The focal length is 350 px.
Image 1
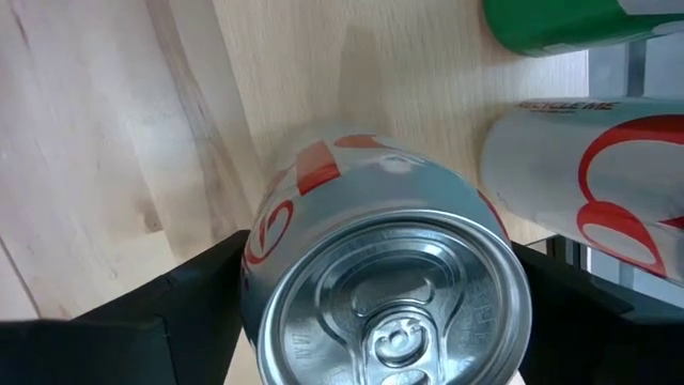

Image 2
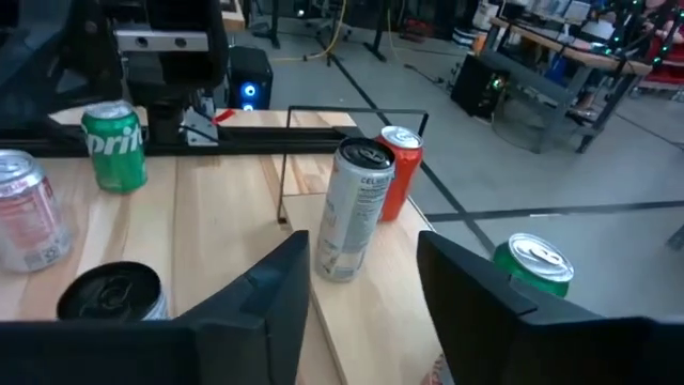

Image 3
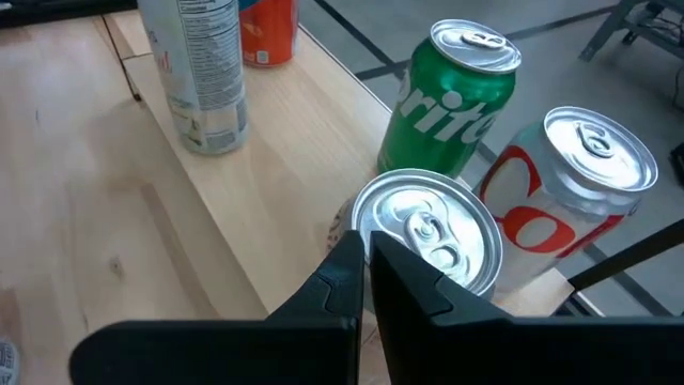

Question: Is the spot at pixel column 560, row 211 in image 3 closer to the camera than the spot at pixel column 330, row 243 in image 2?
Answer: yes

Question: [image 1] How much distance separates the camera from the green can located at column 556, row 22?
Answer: 141 millimetres

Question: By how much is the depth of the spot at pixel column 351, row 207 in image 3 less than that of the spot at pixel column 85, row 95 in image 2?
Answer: 54 millimetres

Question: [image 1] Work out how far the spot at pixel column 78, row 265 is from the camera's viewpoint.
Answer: 212 millimetres

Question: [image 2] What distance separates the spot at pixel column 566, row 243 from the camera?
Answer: 2032 millimetres

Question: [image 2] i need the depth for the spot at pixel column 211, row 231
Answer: 479 millimetres

